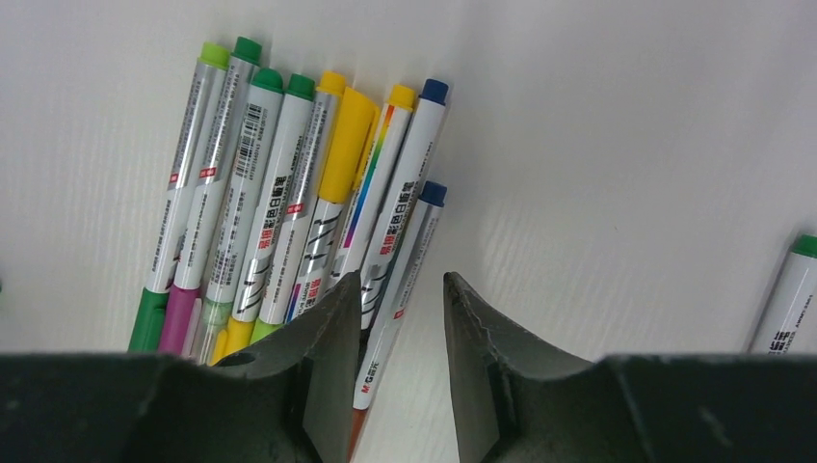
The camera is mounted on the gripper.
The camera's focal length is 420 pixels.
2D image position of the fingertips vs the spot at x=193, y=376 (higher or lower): Higher
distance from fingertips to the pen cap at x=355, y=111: 6 centimetres
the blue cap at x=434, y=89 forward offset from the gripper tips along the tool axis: 6 centimetres
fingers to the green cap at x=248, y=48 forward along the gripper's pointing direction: 7 centimetres
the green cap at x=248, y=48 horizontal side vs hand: Left
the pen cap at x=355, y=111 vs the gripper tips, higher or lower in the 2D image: Higher
